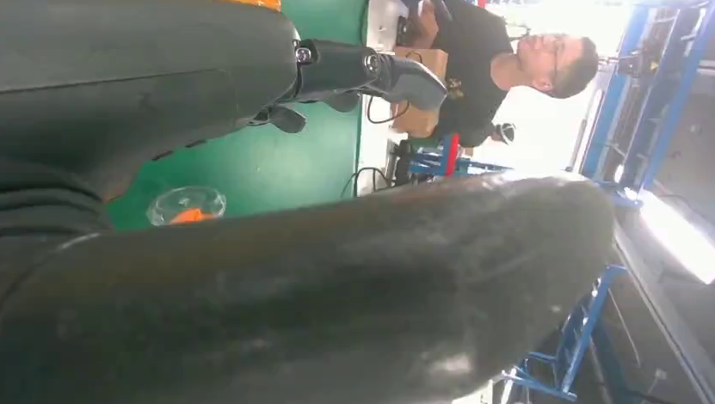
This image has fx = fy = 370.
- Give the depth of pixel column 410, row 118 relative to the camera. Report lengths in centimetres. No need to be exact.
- 95 cm
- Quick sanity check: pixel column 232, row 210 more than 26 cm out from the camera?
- Yes
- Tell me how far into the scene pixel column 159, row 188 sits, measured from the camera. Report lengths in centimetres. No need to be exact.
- 35 cm
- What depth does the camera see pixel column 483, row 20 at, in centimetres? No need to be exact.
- 113 cm
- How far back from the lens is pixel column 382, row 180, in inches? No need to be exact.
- 41 in
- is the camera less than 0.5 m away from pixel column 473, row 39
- No
